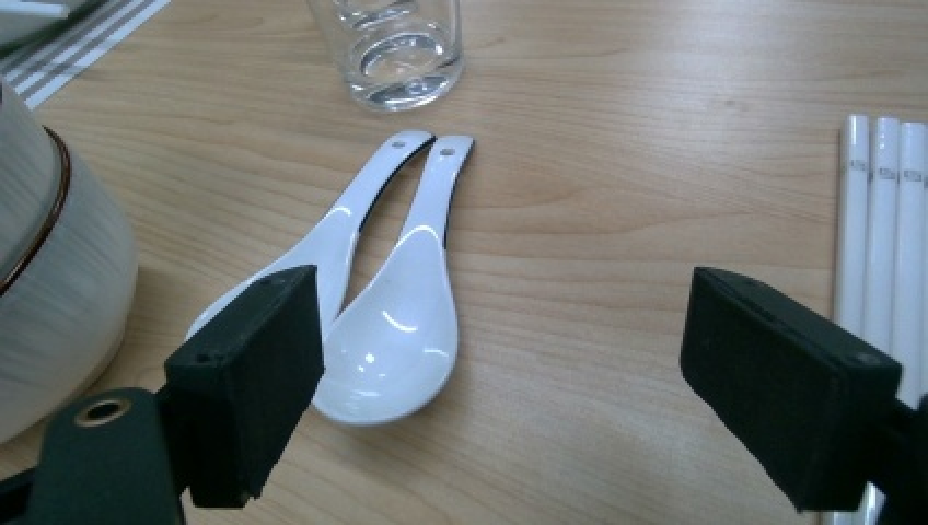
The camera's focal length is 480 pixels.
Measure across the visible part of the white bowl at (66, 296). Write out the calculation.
Actual span ≈ 7.6 cm
Edge pixels: (27, 427), (96, 181)
Span in pixels = √((96 - 27)² + (427 - 181)²) = 255 px
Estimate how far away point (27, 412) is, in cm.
13.4
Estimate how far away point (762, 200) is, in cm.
17.5
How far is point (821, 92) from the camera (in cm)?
20.2
